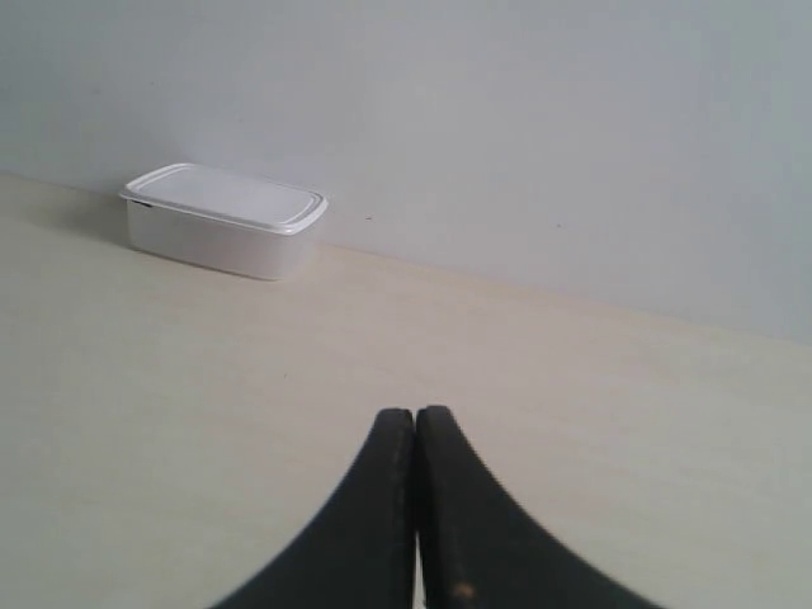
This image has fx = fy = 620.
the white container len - 19.0 centimetres
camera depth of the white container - 61.1 centimetres
